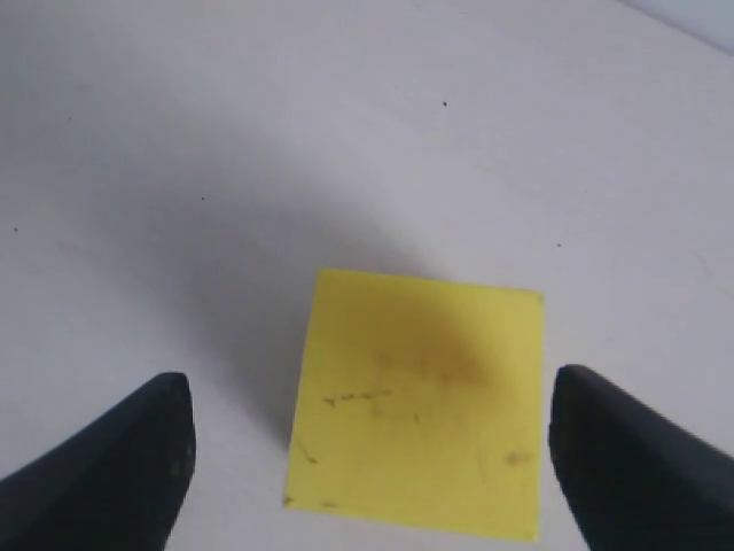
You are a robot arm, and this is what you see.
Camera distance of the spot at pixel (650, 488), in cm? approx. 8.3 centimetres
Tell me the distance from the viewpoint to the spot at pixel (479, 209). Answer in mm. approx. 217 millimetres
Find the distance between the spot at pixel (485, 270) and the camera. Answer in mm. approx. 210 millimetres
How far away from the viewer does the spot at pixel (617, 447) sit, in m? approx. 0.092 metres
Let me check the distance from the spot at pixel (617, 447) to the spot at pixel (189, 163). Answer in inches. approx. 7.5 inches
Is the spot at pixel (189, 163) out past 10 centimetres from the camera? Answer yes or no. yes
